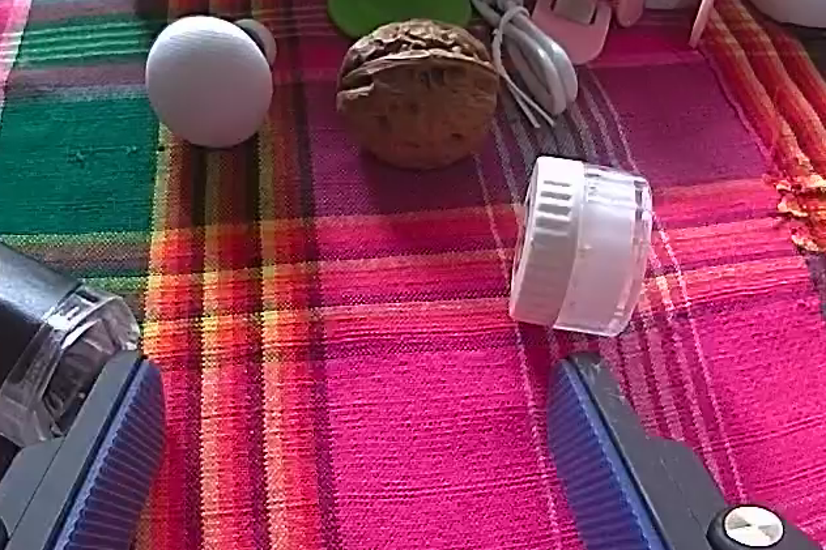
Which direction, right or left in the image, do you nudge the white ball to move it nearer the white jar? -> Right
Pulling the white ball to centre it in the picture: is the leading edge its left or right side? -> Right
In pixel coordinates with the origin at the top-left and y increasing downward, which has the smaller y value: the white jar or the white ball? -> The white ball
